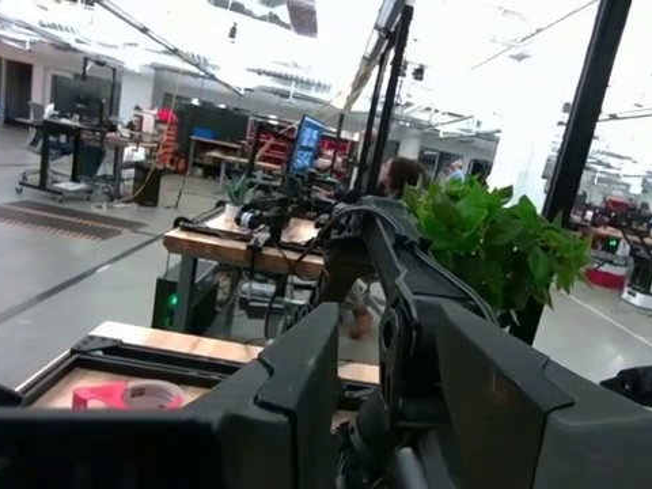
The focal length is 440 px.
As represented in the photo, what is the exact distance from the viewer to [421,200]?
0.52 metres

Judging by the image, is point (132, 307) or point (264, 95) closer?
point (132, 307)

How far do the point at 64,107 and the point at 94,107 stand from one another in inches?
13.99

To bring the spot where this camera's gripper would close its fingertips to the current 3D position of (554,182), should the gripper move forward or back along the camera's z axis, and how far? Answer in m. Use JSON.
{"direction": "forward", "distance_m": 0.579}

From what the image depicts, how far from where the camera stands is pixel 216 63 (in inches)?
214.67

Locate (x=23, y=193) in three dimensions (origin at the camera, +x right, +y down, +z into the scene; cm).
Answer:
(-356.2, -60.2, 540.3)

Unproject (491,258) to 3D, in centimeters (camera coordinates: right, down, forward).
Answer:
(18.2, 1.6, 47.3)

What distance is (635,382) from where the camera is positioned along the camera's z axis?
757 millimetres

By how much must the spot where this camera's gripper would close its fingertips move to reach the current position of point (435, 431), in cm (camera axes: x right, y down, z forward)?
(6.7, 12.4, 22.4)

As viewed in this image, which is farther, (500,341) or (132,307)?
(132,307)

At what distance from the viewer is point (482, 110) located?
5086 mm

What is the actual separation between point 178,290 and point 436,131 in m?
4.21

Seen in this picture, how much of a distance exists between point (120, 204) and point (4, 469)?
627.5cm

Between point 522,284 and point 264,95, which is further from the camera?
point 264,95

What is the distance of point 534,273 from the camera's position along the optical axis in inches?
18.35

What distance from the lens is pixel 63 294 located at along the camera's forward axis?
3.09 meters

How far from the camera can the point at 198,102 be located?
18.506ft

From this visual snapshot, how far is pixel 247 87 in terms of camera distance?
217.25 inches

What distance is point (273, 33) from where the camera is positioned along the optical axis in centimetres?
525.3

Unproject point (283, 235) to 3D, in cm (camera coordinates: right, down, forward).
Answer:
(-18.7, -3.9, 198.4)

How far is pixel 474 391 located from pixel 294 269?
172.7 centimetres

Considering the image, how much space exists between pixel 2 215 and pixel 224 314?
3.20 metres

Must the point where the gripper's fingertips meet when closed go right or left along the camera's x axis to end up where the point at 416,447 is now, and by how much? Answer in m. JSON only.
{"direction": "right", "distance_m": 0.055}

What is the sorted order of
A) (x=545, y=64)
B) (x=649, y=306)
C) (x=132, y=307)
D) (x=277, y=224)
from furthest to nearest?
(x=649, y=306)
(x=545, y=64)
(x=132, y=307)
(x=277, y=224)

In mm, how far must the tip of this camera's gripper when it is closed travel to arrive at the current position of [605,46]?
742

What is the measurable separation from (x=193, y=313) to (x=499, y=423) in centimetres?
218.2

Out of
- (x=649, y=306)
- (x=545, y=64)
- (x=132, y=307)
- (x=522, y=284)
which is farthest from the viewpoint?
(x=649, y=306)
